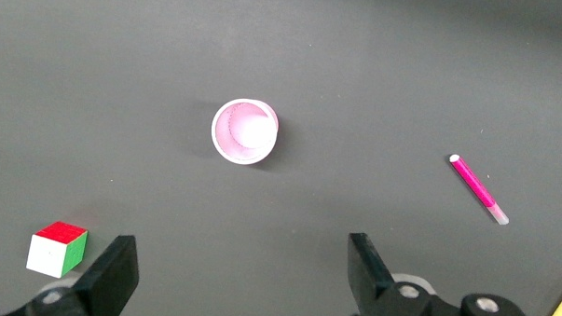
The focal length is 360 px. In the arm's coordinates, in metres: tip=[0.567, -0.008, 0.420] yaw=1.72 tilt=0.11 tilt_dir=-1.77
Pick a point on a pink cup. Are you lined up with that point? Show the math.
Pink cup: at (244, 131)
Where the gripper would land: (287, 146)
Gap right in the picture ≈ -0.067 m
Gap up in the picture ≈ 0.025 m
Picture right, in the arm's axes = (cos(yaw), sin(yaw)) = (cos(1.72), sin(1.72)) = (-0.149, 0.989)
Picture up, in the arm's axes = (-sin(yaw), cos(yaw)) = (-0.989, -0.149)
Move = gap right × picture right + gap up × picture up = -0.067 × (-0.149, 0.989) + 0.025 × (-0.989, -0.149) = (-0.015, -0.070) m
Target = tip + move = (0.567, -0.008) + (-0.015, -0.070) = (0.552, -0.078) m
Distance to move = √((-0.015)² + (-0.070)²) = 0.072 m
Lined up (within 0.02 m)? 0.072 ≥ 0.02, so no
